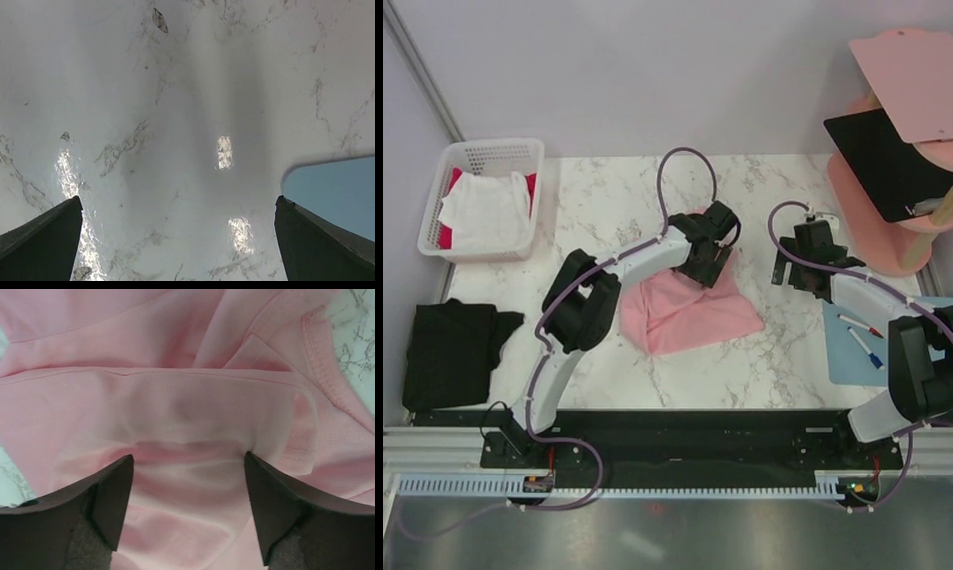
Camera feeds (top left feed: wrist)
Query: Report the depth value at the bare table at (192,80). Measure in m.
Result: That's 0.186 m.
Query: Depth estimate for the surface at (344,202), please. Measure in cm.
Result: It's about 19.2 cm away.
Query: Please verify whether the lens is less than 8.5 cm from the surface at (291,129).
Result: no
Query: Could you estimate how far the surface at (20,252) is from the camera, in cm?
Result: The depth is 9.1 cm.
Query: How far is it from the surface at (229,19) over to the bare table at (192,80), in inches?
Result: My estimate is 1.5 in.
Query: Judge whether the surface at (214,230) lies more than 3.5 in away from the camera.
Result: yes
